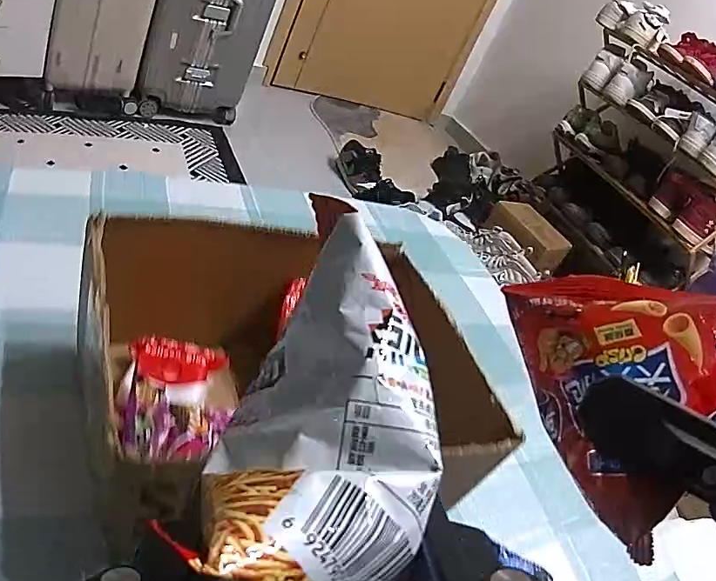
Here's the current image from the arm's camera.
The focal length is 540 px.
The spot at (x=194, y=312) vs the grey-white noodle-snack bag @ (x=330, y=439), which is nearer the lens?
the grey-white noodle-snack bag @ (x=330, y=439)

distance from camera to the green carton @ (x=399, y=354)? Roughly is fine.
green carton not found

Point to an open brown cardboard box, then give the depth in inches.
(x=191, y=283), 12 inches

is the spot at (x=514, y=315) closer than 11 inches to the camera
yes

